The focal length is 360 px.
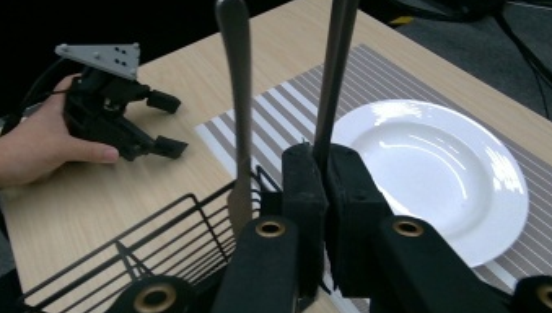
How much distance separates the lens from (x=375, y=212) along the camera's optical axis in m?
0.075

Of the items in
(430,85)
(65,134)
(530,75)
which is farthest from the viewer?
(530,75)

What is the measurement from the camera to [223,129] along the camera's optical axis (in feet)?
1.518

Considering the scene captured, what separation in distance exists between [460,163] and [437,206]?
0.203 ft

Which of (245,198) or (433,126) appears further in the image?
(433,126)

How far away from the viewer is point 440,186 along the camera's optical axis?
15.06 inches

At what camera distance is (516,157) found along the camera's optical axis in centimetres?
40.9

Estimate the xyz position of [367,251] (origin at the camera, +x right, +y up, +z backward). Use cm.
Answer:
(2.0, -2.1, -7.7)

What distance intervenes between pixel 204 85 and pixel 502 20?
1.644 m

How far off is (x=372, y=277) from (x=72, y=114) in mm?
380

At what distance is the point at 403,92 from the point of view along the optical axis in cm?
48.7

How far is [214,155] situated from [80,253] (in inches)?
6.86

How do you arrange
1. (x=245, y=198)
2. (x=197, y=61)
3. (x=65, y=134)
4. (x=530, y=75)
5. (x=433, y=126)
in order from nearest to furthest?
(x=245, y=198)
(x=65, y=134)
(x=433, y=126)
(x=197, y=61)
(x=530, y=75)

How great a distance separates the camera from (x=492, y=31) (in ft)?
5.162

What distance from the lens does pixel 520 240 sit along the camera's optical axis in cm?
34.8

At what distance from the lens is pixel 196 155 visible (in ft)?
1.440

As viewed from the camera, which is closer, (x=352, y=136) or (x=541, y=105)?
(x=352, y=136)

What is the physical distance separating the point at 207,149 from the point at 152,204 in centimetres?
9.4

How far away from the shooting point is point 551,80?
1344 mm

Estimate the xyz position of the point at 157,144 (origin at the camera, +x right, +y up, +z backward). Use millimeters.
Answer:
(-133, 14, -401)

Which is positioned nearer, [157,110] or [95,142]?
[95,142]

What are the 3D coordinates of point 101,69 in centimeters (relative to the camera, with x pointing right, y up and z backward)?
(-16.8, 8.4, -34.3)

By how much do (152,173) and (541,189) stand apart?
0.443 m
